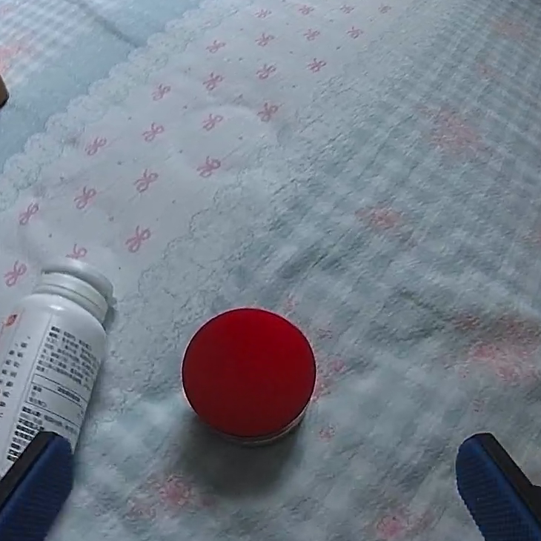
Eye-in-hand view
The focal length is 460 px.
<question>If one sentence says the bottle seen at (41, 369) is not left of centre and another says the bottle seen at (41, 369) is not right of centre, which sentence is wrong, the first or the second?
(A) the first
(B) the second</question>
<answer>(A) the first</answer>
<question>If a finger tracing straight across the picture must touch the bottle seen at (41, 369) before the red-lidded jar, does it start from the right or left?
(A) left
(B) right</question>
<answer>(A) left</answer>
